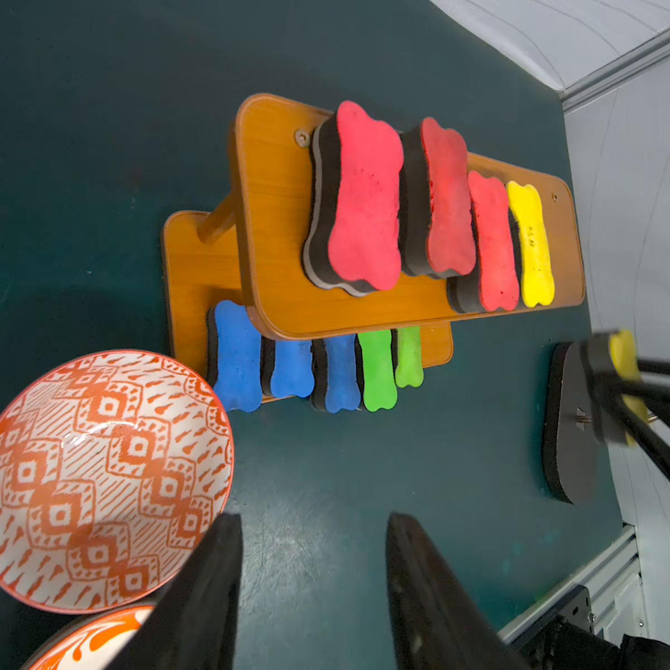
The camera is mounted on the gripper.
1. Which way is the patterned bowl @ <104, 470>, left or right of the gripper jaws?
left
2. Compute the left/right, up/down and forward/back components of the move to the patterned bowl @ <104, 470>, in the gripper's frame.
12.4 centimetres to the left, then 8.3 centimetres down, then 9.8 centimetres forward
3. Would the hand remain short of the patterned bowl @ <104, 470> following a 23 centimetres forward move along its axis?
no
